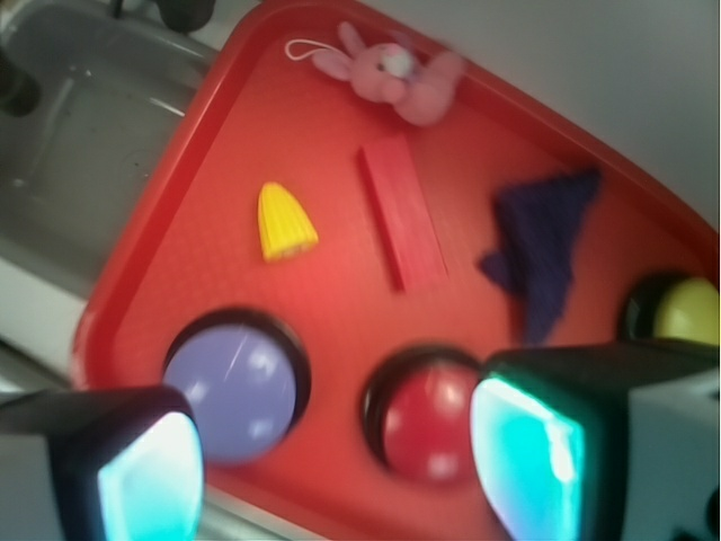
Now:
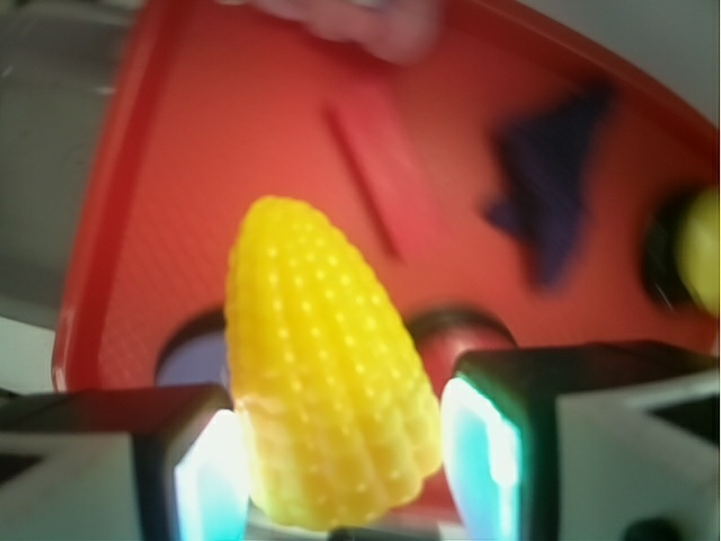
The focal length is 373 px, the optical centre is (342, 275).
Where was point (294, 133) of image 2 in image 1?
[328, 171]
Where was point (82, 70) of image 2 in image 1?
[161, 87]
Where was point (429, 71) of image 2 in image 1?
[449, 139]
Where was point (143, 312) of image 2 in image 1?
[167, 300]
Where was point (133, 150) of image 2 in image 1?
[191, 160]
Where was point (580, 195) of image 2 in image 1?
[568, 263]
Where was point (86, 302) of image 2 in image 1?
[119, 281]
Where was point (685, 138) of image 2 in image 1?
[670, 227]
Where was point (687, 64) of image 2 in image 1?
[679, 163]
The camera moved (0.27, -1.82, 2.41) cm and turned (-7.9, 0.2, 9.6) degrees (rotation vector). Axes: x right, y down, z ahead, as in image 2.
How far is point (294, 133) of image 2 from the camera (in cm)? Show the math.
In image 1: (328, 171)
Lens distortion: small
With the camera's turn undone = (328, 171) rotated by (7.9, -0.2, -9.6) degrees = (304, 117)
Shift in y = 117 - 133 = -16 px
Pixels from centre = 117 - 275 = -158 px
Depth = (focal length · move down - pixels from centre · move ahead) / shift = (373 · (-1.82) - (-158) · 2.41) / (-16) = (-678.86 - (-380.78)) / (-16) = -298.08 / (-16) = 18.6 cm
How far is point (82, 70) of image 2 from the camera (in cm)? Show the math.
In image 1: (161, 87)
Lens distortion: too large to triangulate
Depth by eye ≈ 17.7 cm
